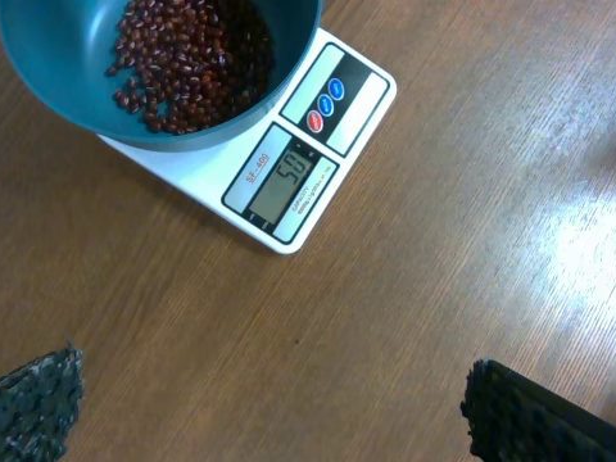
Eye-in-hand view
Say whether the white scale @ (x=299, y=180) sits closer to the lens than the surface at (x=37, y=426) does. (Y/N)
N.

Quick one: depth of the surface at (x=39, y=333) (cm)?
27.4 centimeters.

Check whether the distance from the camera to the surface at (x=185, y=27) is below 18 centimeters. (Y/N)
N.

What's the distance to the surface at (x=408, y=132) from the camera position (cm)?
31.8 centimeters.

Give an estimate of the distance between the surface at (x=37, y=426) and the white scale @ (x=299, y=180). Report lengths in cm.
22.7 centimeters.

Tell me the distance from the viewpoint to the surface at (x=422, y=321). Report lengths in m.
0.296 meters.

